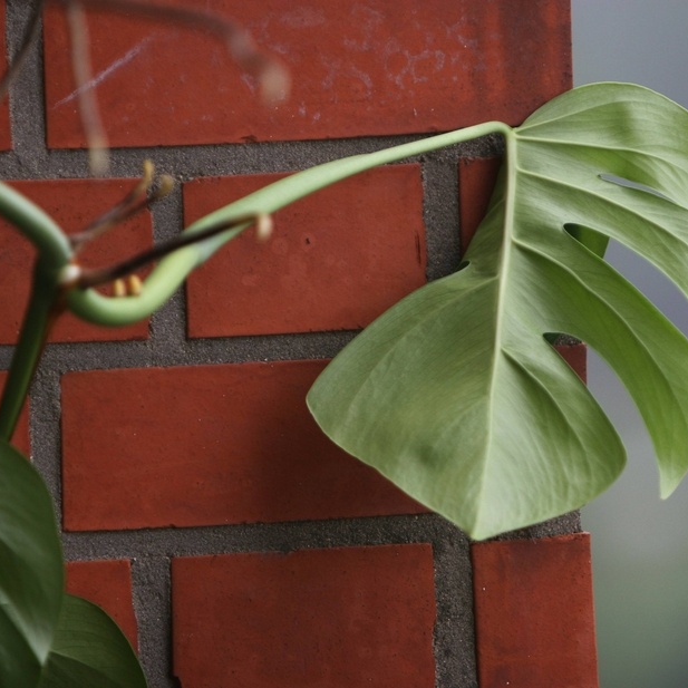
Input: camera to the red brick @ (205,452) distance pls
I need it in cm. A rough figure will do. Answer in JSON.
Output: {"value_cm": 59}
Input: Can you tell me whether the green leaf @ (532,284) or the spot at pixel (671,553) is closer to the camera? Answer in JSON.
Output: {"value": "green leaf @ (532,284)"}
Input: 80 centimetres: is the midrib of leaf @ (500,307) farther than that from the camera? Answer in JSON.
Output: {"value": false}
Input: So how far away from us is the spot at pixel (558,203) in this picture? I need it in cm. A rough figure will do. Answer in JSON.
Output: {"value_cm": 55}
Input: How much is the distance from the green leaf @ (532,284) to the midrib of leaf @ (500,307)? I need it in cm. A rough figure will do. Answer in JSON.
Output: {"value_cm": 2}
